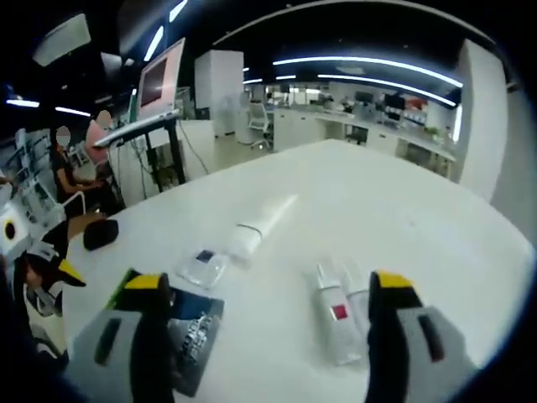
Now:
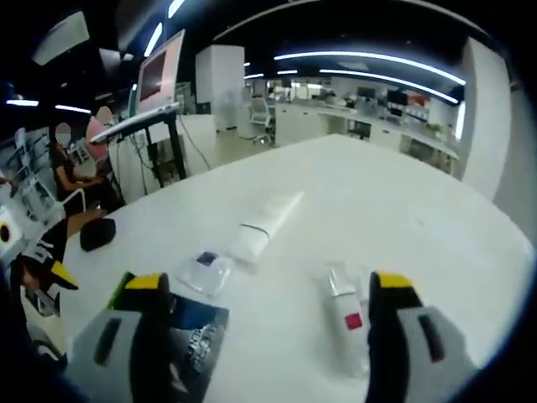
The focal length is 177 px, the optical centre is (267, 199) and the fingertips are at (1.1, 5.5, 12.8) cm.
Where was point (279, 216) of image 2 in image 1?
[272, 217]
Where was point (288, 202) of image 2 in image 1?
[281, 204]
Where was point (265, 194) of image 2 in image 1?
[261, 197]
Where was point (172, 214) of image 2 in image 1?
[172, 216]
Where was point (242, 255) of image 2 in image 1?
[238, 253]
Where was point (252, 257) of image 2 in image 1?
[246, 254]
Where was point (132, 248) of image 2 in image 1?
[132, 248]
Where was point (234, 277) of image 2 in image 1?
[229, 272]
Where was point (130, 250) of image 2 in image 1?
[130, 251]
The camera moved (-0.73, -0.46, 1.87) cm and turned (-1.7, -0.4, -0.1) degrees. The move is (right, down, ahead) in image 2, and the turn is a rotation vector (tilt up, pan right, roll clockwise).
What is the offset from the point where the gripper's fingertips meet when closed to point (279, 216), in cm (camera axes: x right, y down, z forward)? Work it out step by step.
In image 1: (272, 217)
Lens distortion: small
Corrected for the turn = (272, 217) rotated by (1.7, 0.4, 0.1) degrees = (273, 212)
Disparity in x = 273 − 279 = -6 px, too small to triangulate
Depth ≈ 25.0 cm
Right of the camera = (x − centre x) × depth ÷ focal length = (279 − 267) × 25.0 ÷ 177 = 1.7 cm
Down from the camera = (y − centre y) × depth ÷ focal length = (216 − 199) × 25.0 ÷ 177 = 2.4 cm
From the fingertips = (right, down, depth) − fingertips = (1.7, 2.4, 25.0) − (1.1, 5.5, 12.8) = (0.6, -3.1, 12.2) cm
Would the fingertips close on that exact spot? no
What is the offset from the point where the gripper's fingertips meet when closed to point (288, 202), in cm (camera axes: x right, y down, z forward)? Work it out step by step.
In image 1: (281, 204)
Lens distortion: small
Corrected for the turn = (281, 204) rotated by (1.7, 0.4, 0.1) degrees = (282, 199)
Disparity in x = 282 − 288 = -6 px, too small to triangulate
Depth ≈ 29.2 cm
Right of the camera = (x − centre x) × depth ÷ focal length = (288 − 267) × 29.2 ÷ 177 = 3.5 cm
Down from the camera = (y − centre y) × depth ÷ focal length = (202 − 199) × 29.2 ÷ 177 = 0.5 cm
From the fingertips = (right, down, depth) − fingertips = (3.5, 0.5, 29.2) − (1.1, 5.5, 12.8) = (2.4, -5.0, 16.4) cm
Would the fingertips close on that exact spot? no
